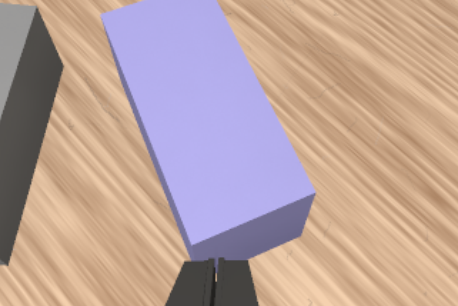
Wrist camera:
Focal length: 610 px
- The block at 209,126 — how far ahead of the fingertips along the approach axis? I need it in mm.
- 85 millimeters.
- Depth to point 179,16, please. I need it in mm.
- 242 millimeters.
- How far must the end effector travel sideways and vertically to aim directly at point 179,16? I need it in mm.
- 22 millimeters left; 29 millimeters up.
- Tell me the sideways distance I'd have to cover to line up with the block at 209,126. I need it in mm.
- 8 millimeters left.
